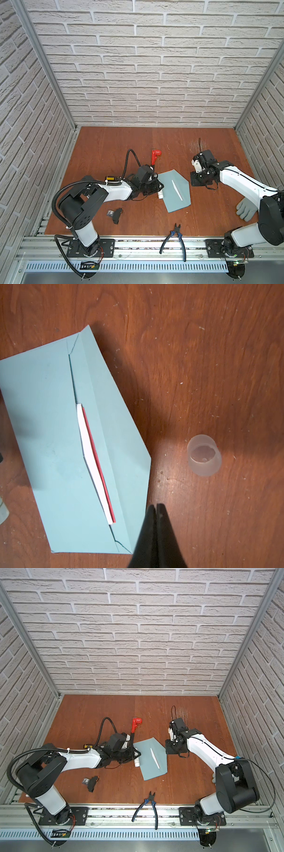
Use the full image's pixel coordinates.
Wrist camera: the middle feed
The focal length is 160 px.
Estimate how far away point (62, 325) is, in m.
0.152
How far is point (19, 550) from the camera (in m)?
0.217
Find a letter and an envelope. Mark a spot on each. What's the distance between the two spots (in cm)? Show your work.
Letter: at (94, 465), depth ≈ 16.9 cm
Envelope: at (45, 444), depth ≈ 17.7 cm
Offset in the image plane ≈ 6.0 cm
Depth offset = 17.7 − 16.9 = 0.8 cm
Total distance = √(offset in the image plane² + depth offset²) = √(6.0² + 0.8²) = 6.1 cm
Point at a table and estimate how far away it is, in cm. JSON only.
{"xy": [282, 382], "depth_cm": 12.4}
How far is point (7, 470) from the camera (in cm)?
19.7
